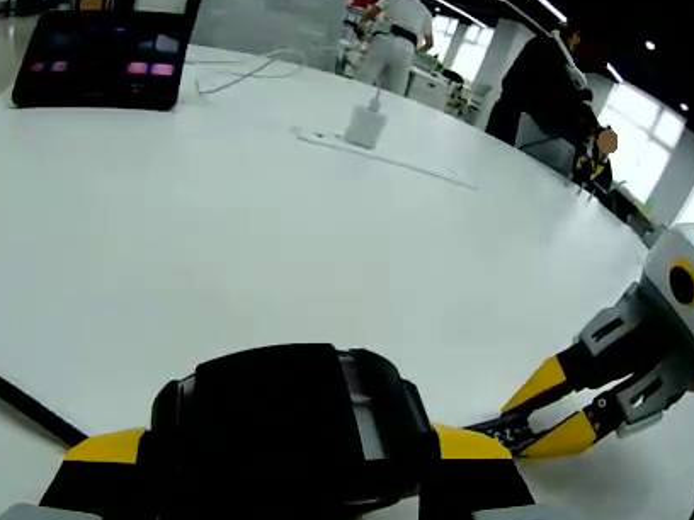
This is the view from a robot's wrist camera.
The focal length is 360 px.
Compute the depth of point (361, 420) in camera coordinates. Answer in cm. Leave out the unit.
8.3
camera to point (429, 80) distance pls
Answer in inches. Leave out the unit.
116.0
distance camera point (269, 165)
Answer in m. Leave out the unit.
0.349
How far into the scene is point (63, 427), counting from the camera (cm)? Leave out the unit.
9.6
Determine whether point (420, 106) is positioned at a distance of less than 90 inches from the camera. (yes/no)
Yes
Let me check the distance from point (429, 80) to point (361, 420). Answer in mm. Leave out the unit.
3408
